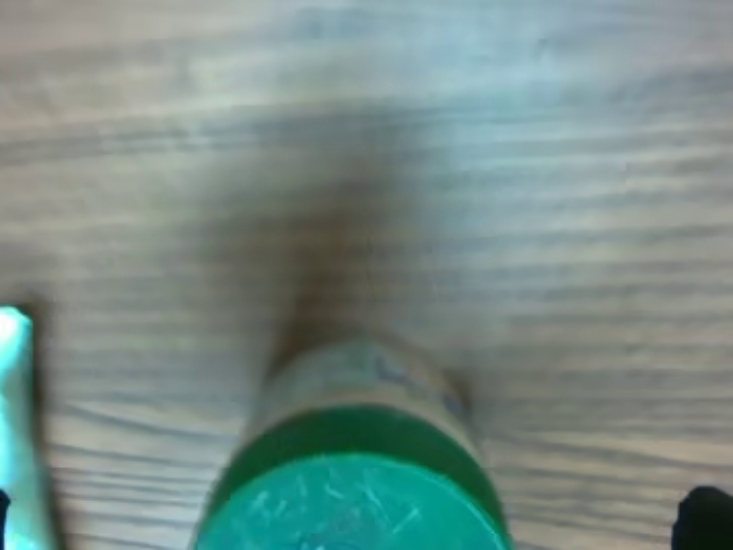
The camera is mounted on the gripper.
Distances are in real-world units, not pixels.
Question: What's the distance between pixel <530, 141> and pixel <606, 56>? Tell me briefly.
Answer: Estimated: 3.1 cm.

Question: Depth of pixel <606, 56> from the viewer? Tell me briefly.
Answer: Pixel <606, 56> sits about 18.9 cm away.

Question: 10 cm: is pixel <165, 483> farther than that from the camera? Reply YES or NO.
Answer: YES

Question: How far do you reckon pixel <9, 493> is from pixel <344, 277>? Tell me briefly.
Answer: Estimated: 11.5 cm.

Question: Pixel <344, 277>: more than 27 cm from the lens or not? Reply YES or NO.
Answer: NO

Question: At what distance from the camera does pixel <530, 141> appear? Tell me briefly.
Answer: 19.3 cm from the camera.

